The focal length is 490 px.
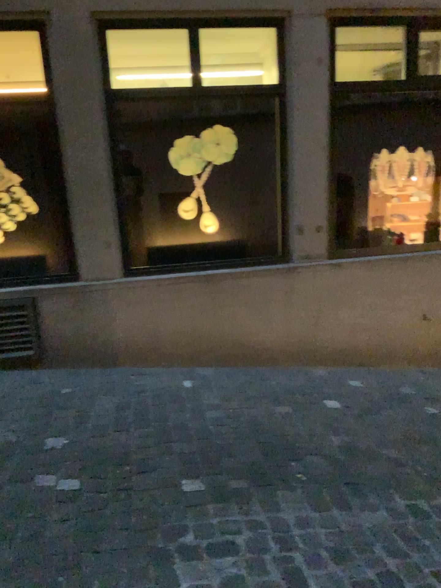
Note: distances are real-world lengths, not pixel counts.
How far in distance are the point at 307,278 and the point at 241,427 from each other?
1289 mm

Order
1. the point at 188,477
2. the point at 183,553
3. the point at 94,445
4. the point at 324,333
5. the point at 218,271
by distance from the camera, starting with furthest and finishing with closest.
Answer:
the point at 324,333
the point at 218,271
the point at 94,445
the point at 188,477
the point at 183,553

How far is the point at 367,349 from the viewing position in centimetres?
377

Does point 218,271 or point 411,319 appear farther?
point 411,319

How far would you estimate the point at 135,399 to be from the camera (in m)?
2.99

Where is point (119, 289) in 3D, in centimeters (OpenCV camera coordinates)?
(-69, 1, 336)

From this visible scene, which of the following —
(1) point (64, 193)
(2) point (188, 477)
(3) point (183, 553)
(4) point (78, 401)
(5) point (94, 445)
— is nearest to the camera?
(3) point (183, 553)

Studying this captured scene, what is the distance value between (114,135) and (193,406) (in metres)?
1.82

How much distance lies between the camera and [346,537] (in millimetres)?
1971

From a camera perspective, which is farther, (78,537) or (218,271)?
(218,271)

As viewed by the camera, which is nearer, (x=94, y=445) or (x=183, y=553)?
(x=183, y=553)

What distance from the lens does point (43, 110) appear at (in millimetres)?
3066

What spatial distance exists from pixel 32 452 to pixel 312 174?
2.49 m

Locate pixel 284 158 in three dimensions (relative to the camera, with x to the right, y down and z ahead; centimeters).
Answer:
(46, -91, 341)

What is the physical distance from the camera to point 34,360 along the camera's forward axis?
3.35 m

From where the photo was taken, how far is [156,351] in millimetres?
3500

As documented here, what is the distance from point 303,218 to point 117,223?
51.9 inches

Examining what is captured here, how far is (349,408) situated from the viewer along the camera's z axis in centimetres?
307

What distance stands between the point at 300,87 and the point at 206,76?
42.5 inches

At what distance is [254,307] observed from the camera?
3.55 meters

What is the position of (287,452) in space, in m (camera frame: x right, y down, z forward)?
(0.35, 0.86, 2.54)

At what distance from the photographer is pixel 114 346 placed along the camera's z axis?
344cm

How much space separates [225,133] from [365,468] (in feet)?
7.87
